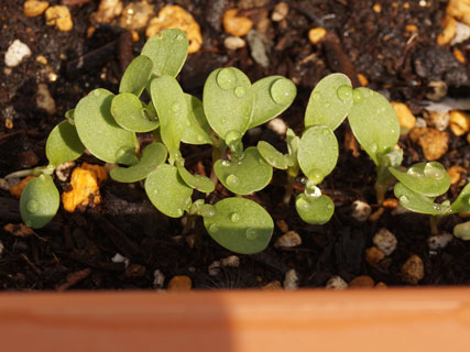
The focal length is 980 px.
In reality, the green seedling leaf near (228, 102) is one centimetre wide.
